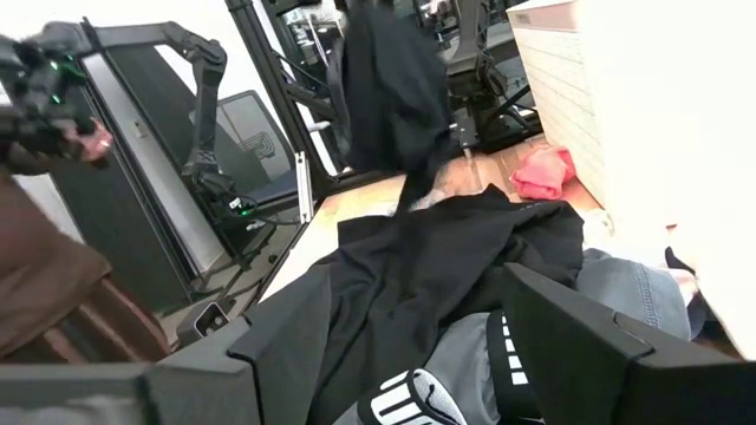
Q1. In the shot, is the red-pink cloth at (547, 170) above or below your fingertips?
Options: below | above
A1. above

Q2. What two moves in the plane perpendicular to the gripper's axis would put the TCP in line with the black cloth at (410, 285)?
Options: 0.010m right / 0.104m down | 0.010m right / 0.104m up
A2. 0.010m right / 0.104m down

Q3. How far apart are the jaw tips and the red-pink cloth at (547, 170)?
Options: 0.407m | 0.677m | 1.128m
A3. 0.407m

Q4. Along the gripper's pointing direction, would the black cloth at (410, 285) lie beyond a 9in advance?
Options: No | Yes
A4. No

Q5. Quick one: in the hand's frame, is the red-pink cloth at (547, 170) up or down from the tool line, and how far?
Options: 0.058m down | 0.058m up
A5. 0.058m down

